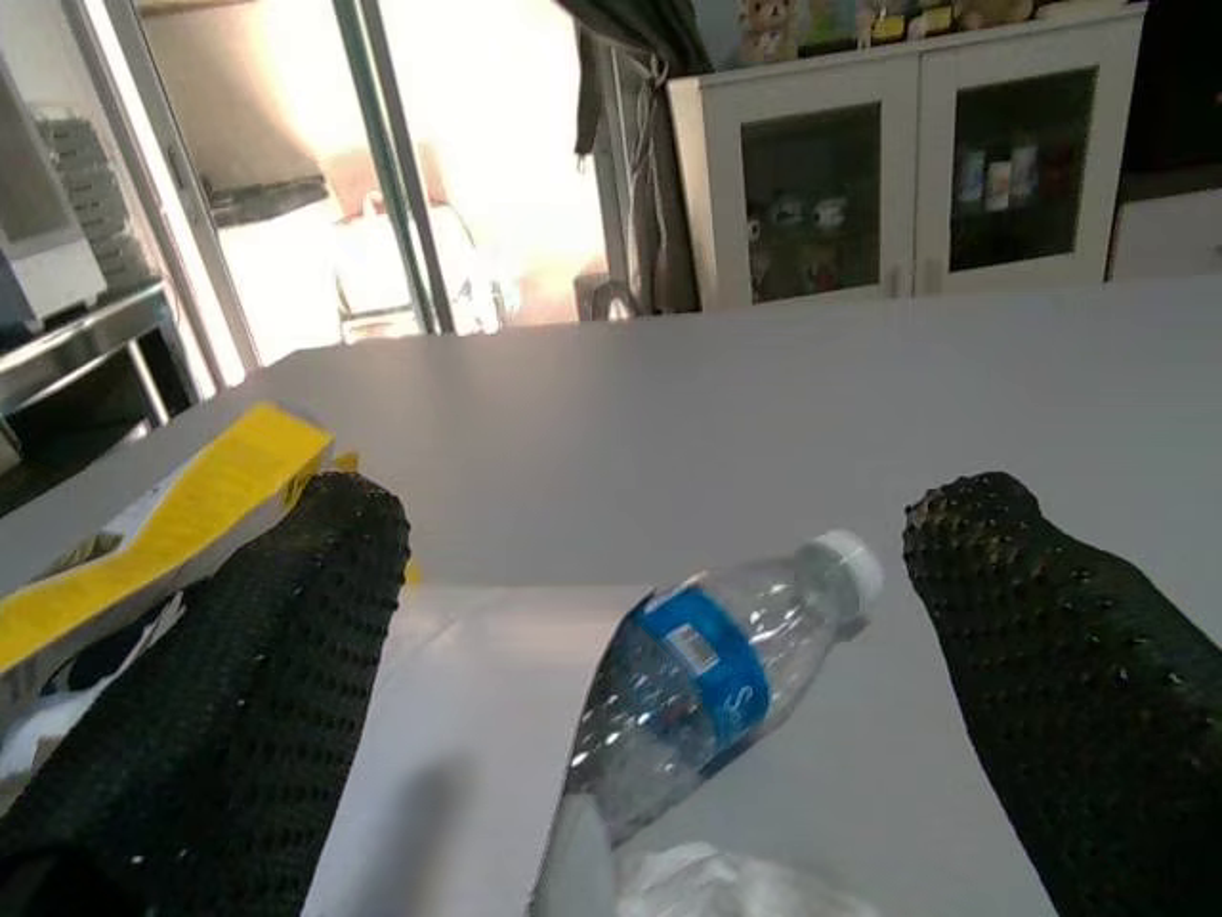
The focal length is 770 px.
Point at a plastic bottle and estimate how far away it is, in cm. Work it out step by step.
Position in the image: (707, 667)
Opposite edges: (658, 593), (766, 732)
Size in pixels = √((766 - 658)² + (732 - 593)²) = 176 px
Physical size ≈ 5.2 cm
Depth = focal length × physical size / size in pixels = 770 × 5.2 / 176 = 22.8 cm
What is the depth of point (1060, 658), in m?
0.072
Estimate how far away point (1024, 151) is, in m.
1.201
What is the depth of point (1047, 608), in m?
0.074
